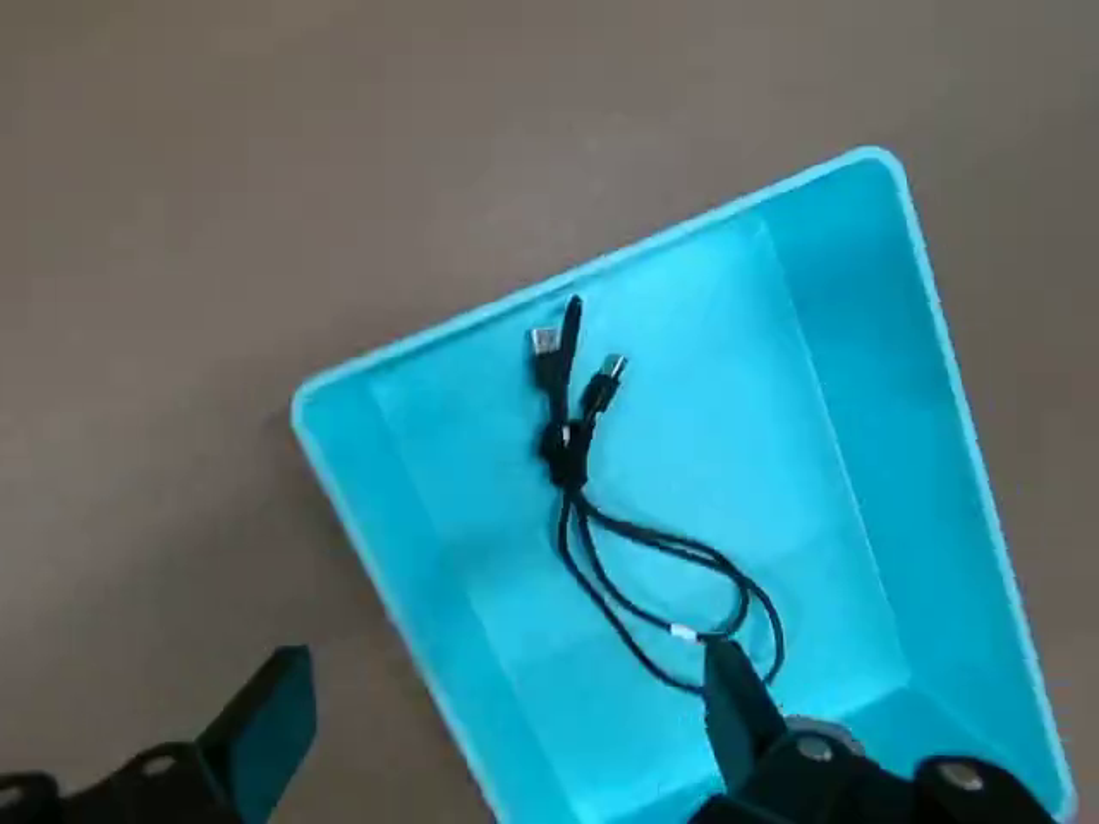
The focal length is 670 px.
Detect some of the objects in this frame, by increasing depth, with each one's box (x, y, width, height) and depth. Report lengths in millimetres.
1. black usb cable: [531, 297, 254, 398], 336 mm
2. blue plastic bin: [294, 149, 781, 675], 359 mm

